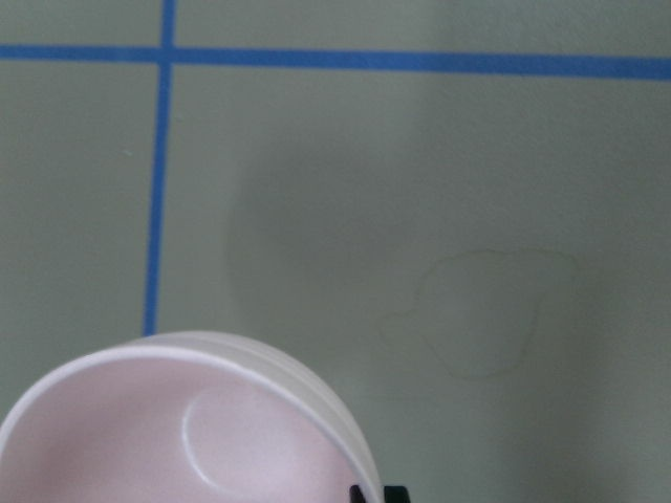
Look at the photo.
depth reading for pixel (498, 18) (metres): 0.242
depth reading for pixel (575, 101) (metres): 0.235
depth reading for pixel (609, 312) (metres): 0.237
